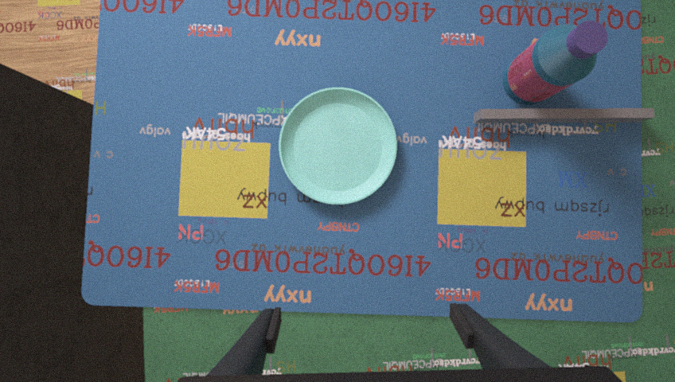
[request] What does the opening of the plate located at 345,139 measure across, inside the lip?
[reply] About 0.131 m.
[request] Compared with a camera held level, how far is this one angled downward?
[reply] About 87°.
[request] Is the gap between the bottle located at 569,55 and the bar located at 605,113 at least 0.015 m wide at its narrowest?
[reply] No.
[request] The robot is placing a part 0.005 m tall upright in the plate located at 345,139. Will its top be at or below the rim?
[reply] Yes.
